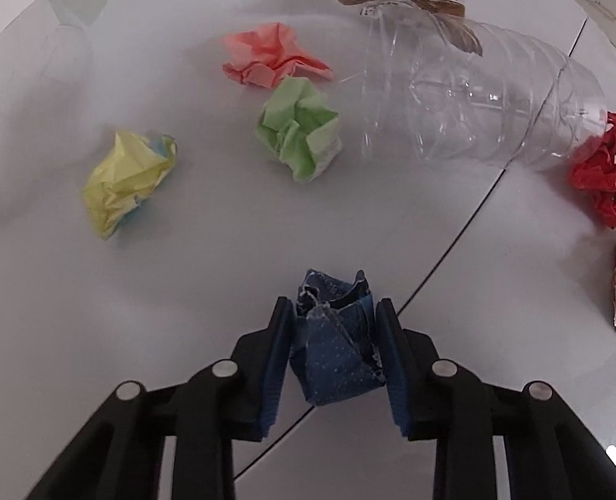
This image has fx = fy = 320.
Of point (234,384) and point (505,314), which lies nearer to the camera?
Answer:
point (234,384)
